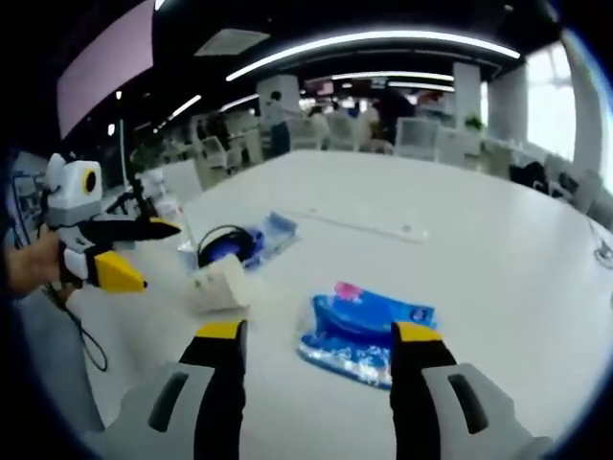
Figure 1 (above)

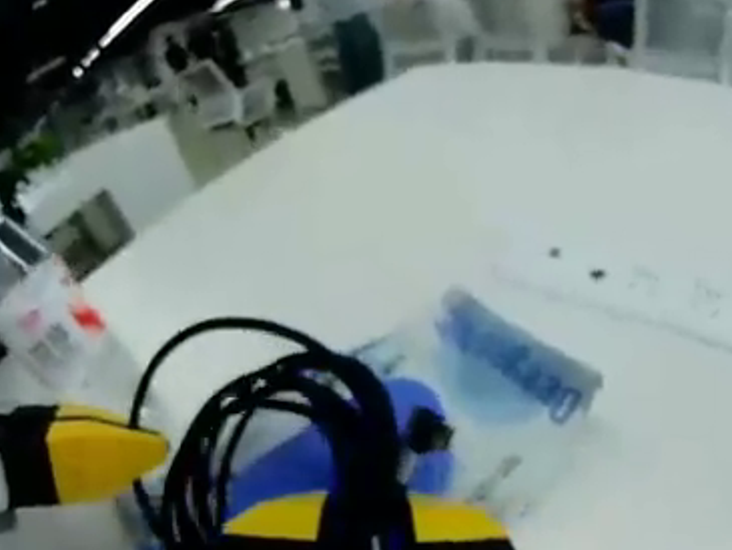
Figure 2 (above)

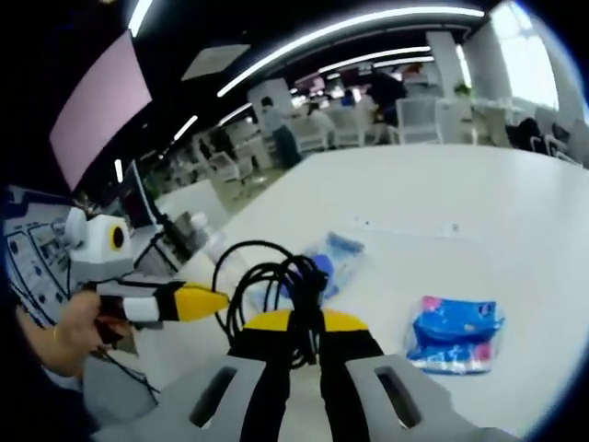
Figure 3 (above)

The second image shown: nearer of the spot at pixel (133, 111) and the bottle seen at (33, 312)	The bottle seen at (33, 312)
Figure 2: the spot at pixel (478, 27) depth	221.7cm
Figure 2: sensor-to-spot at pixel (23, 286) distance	16.2cm
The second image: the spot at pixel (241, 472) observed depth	17.2cm
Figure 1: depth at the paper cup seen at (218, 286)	21.0cm
